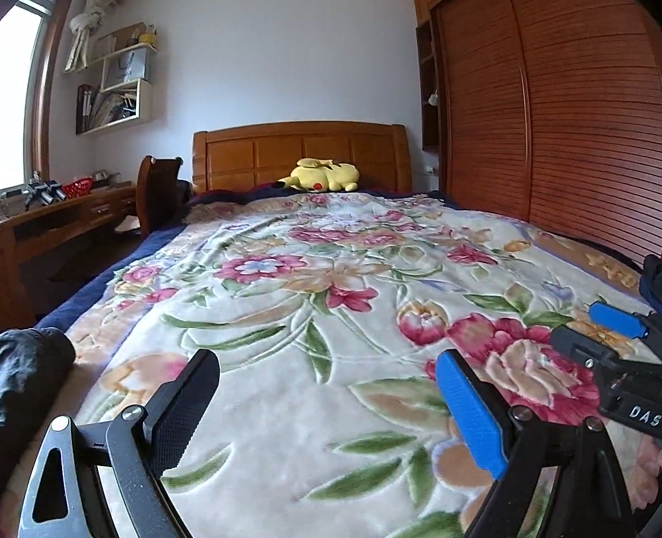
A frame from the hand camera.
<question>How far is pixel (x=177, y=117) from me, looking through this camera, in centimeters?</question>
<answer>About 152.0 cm.</answer>
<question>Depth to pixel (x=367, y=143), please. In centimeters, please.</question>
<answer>174.4 cm from the camera.</answer>
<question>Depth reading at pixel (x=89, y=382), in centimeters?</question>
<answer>I'd estimate 25.0 cm.</answer>
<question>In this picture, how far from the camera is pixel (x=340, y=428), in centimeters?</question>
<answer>The camera is 23.2 cm from pixel (x=340, y=428).</answer>
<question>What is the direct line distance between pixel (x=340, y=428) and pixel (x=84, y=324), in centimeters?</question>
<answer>Somewhere around 47.6 cm.</answer>
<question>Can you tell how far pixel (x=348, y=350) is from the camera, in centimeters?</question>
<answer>Its depth is about 34.9 cm.</answer>
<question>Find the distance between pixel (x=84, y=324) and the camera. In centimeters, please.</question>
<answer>Its depth is about 37.4 cm.</answer>
